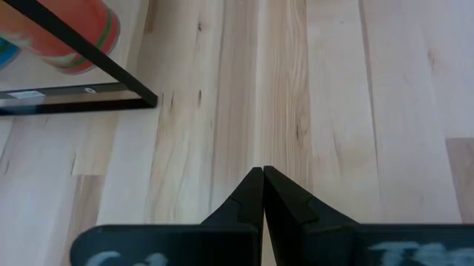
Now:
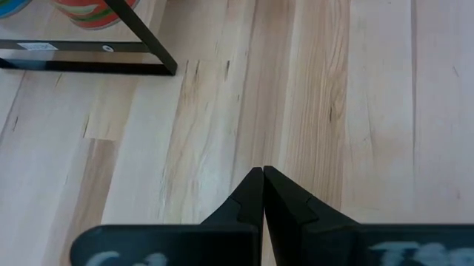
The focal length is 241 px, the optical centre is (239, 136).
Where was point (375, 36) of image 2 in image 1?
[332, 56]
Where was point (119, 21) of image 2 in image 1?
[96, 66]
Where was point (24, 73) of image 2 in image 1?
[15, 119]
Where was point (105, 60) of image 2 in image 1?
[88, 100]
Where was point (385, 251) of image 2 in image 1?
on the gripper
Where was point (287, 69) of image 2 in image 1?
[255, 94]
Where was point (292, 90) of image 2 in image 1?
[261, 112]
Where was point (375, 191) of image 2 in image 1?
[344, 202]
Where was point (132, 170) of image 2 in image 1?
[117, 202]
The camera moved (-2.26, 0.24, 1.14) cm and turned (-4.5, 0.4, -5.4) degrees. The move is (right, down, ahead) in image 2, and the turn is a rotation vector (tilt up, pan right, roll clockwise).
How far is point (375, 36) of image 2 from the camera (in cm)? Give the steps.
Match in image 1: (332, 56)
Lens distortion: small
With the camera's turn undone = (332, 56) rotated by (4.5, -0.4, 5.4) degrees = (341, 44)
Parallax in x = 341 - 375 = -34 px
Pixels from centre = 341 - 239 = 102 px
Depth = (focal length * move right - pixels from centre * move ahead) / parallax = (241 * (-2.26) - 102 * 1.14) / (-34) = (-544.66 - 116.28) / (-34) = -660.94 / (-34) = 19.4 cm
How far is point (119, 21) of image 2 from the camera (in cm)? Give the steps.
Match in image 1: (96, 66)
Lens distortion: small
With the camera's turn undone = (96, 66) rotated by (4.5, -0.4, 5.4) degrees = (98, 31)
Parallax in x = 98 - 119 = -21 px
Pixels from centre = 98 - 239 = -141 px
Depth = (focal length * move right - pixels from centre * move ahead) / parallax = (241 * (-2.26) - (-141) * 1.14) / (-21) = (-544.66 - (-160.74)) / (-21) = -383.92 / (-21) = 18.3 cm
